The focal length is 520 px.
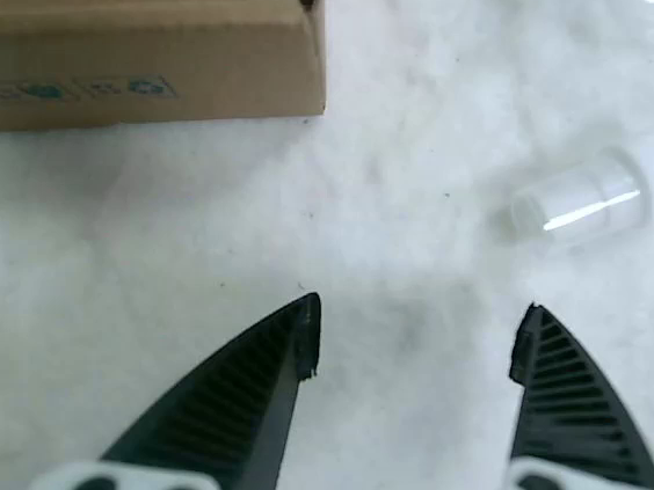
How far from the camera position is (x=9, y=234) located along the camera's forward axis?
0.525ft

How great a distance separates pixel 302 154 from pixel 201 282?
0.05 m

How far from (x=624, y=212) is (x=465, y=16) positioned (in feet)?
0.24

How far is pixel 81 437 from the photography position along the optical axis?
0.488 feet

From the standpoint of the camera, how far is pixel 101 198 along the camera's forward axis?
157mm

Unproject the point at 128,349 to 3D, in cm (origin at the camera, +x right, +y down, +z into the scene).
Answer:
(-5.6, 3.0, 15.1)

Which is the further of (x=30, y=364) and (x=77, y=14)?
(x=30, y=364)

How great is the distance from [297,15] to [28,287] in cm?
10.9

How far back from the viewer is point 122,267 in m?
0.15

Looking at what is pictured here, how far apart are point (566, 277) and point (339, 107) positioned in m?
0.08

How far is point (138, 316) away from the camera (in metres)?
0.15

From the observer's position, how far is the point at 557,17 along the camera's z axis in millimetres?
156

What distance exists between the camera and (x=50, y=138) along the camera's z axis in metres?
0.16

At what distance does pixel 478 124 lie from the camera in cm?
15.5

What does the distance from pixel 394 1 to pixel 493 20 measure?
3.0cm

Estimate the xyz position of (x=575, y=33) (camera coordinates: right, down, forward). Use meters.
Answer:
(0.075, -0.064, 0.155)

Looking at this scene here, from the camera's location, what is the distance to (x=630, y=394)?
144mm

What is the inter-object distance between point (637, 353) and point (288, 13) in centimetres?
12.9

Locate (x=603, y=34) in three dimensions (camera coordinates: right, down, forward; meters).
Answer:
(0.083, -0.063, 0.155)

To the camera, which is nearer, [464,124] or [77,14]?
[77,14]
